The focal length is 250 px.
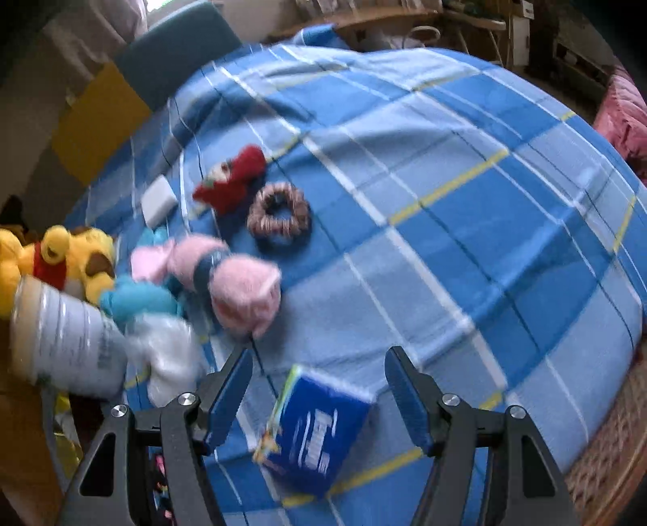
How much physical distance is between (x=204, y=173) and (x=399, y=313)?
31.0cm

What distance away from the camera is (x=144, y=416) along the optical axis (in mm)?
62

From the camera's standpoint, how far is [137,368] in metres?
0.218

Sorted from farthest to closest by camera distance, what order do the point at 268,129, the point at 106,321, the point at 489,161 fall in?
the point at 268,129
the point at 106,321
the point at 489,161

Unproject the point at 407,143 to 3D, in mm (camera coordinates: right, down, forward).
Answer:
(88, -139, 209)

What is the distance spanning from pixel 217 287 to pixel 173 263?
6.9 cm

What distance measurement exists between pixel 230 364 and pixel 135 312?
144mm

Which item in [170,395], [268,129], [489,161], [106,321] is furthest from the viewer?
[268,129]

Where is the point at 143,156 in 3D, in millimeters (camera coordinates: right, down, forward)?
(-455, -327, 467)

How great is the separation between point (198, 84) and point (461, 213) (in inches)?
23.52

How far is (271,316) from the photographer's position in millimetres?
178

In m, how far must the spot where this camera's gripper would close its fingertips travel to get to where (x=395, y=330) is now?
0.056

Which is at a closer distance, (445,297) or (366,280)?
(445,297)

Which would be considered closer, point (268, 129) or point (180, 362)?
point (180, 362)

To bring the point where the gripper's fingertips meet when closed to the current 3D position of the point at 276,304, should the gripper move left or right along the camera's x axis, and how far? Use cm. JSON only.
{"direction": "left", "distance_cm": 3.2}

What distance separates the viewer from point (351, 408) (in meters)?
0.122

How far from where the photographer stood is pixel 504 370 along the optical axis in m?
0.119

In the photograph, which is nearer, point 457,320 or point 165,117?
point 457,320

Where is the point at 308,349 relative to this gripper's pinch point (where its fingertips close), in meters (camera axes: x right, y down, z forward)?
(-0.008, 0.011, 0.041)

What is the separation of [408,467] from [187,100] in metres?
0.659

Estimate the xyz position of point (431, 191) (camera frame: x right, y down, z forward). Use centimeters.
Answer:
(9.6, -7.7, 18.5)

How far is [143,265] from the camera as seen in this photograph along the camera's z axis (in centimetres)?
21.8

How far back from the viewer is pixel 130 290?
7.03 inches

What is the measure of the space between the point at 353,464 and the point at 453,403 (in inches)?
3.88

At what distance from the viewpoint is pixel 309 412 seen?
12.7 centimetres

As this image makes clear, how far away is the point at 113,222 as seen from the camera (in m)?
0.410

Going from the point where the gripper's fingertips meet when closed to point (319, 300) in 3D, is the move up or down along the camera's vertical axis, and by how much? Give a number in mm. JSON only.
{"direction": "up", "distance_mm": 23}
